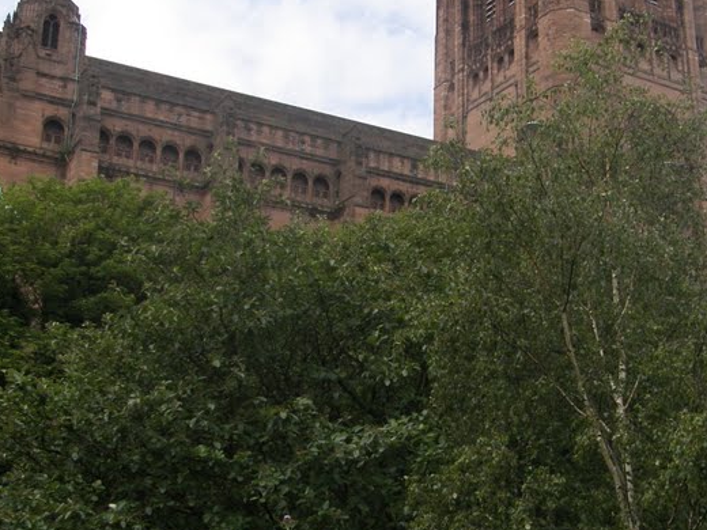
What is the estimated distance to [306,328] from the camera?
60.2 ft

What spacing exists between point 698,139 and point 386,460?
7.08 meters

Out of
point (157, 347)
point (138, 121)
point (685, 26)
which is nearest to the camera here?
point (157, 347)

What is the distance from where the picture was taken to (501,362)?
615 inches

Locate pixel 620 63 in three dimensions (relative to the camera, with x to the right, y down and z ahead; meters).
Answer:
(4.28, -3.24, 18.72)

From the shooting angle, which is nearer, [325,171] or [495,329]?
[495,329]

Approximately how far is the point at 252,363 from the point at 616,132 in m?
6.54

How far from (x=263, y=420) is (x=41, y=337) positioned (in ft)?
48.0

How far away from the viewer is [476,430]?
15.7 metres

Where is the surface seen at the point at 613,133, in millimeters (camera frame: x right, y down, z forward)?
(3987, -2012, 17896)

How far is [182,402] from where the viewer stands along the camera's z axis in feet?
54.8

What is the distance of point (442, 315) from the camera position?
15.7 metres

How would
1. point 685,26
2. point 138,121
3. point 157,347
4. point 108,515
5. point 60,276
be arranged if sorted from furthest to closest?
point 685,26
point 138,121
point 60,276
point 157,347
point 108,515

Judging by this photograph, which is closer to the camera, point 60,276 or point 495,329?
point 495,329

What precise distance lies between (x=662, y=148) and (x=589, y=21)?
1631 inches

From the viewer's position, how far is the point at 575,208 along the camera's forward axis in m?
15.9

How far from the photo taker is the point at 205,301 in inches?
687

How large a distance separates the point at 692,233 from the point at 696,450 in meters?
5.65

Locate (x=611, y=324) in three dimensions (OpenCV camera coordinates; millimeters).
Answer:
(3504, 805, 15894)

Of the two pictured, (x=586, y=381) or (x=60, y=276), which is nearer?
(x=586, y=381)

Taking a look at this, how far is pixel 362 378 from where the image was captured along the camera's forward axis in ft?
59.7

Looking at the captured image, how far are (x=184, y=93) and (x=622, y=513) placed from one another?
1831 inches

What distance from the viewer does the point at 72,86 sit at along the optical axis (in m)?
50.6
